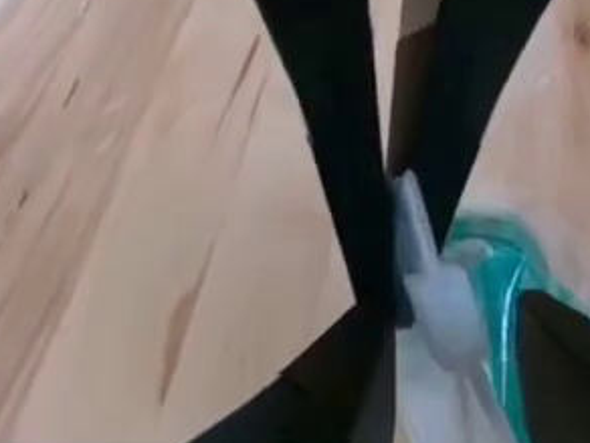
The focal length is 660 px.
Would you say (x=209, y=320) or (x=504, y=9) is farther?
(x=209, y=320)

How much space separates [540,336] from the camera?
0.294 feet

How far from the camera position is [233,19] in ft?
1.034

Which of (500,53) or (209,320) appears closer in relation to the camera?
(500,53)

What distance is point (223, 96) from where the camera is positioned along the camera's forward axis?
0.964 feet

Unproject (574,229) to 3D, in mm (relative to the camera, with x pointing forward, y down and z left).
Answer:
(262, 3, -117)

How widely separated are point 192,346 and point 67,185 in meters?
0.085

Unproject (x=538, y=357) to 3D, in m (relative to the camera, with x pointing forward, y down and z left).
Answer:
(0.091, 0.020, -0.035)

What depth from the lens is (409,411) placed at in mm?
229

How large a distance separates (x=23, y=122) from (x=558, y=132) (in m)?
0.229

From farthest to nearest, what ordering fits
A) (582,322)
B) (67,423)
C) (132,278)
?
(132,278) > (67,423) > (582,322)

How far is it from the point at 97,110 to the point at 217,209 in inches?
2.76

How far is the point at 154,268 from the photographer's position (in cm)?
25.6

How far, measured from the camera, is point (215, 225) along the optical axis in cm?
26.4

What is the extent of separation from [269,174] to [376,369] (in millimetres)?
202

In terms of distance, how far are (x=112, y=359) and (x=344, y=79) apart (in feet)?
0.571

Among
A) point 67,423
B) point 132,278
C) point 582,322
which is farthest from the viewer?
point 132,278

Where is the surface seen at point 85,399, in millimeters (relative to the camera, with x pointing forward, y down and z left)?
(233, 60, 69)

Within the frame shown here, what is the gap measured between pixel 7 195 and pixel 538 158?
0.217m

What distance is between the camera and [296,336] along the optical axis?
24.2cm

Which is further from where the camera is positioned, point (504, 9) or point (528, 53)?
point (528, 53)

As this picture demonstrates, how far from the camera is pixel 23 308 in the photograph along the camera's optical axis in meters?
0.249

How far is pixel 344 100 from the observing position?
0.097 m
